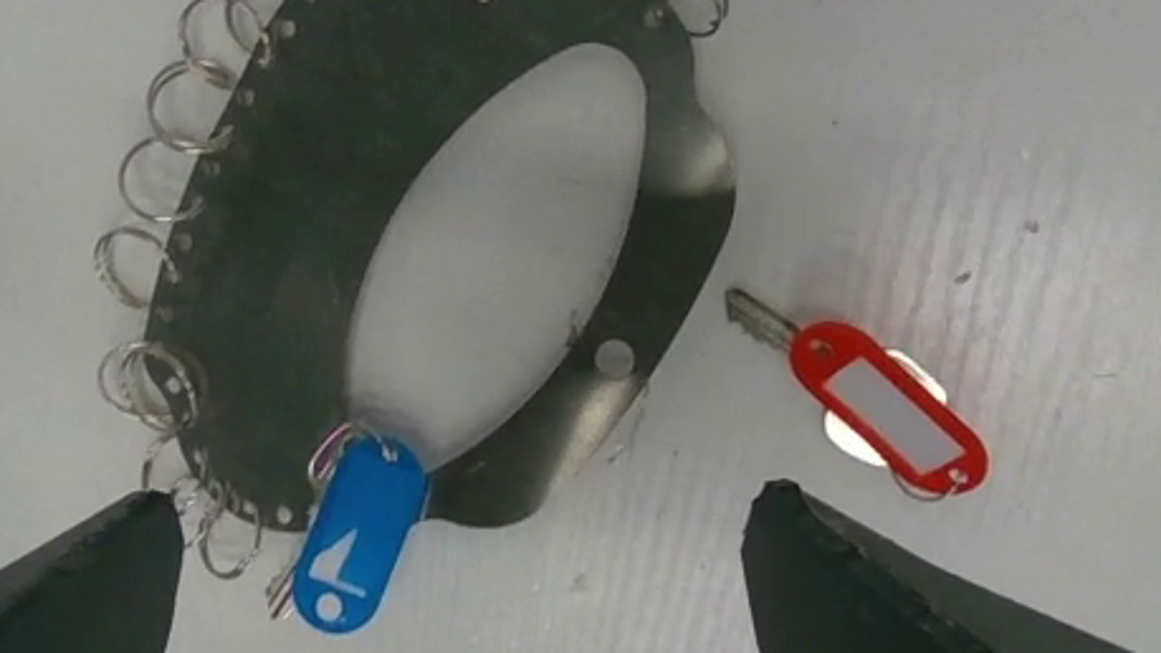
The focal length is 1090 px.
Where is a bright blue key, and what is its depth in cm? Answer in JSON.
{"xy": [375, 494], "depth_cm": 25.7}
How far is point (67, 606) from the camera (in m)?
0.106
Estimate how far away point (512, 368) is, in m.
0.261
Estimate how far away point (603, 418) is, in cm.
25.7
